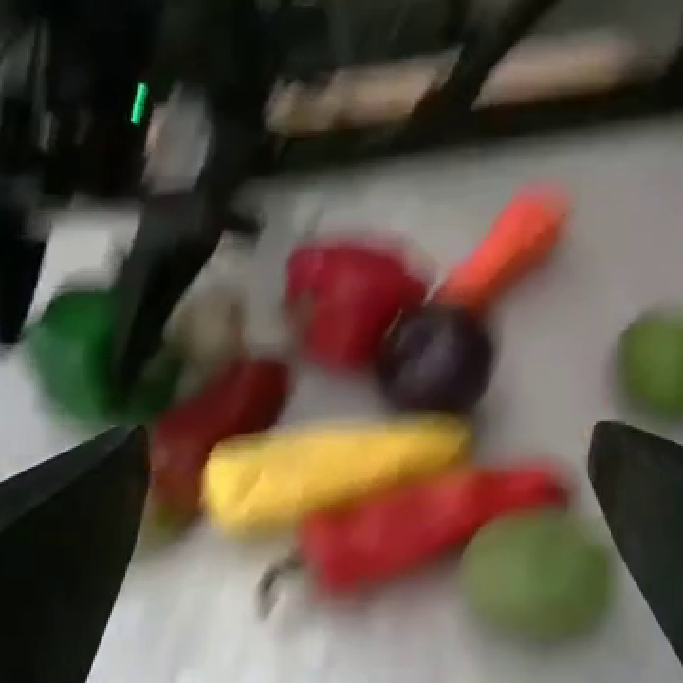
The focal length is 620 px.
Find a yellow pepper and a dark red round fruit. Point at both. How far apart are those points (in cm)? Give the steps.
Yellow pepper: pixel (283, 473), depth ≈ 26.2 cm
Dark red round fruit: pixel (435, 353), depth ≈ 27.2 cm
Offset in the image plane ≈ 8.4 cm
Depth offset = 27.2 − 26.2 = 1.0 cm
Straight-line distance = √(offset in the image plane² + depth offset²) = √(8.4² + 1.0²) = 8.5 cm
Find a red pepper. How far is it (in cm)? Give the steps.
Location: (369, 539)
Edges: (264, 575), (564, 481)
Span in the image = √((564 − 264)² + (575 − 481)²) = 314 px
Actual span ≈ 13.3 cm
Distance from the camera = focal length × actual span ÷ span in the image = 620 × 13.3 ÷ 314 = 26.3 cm
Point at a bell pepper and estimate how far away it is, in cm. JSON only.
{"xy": [69, 338], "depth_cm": 29.4}
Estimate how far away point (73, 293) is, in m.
0.31
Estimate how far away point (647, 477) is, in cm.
9.1
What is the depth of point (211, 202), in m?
0.27
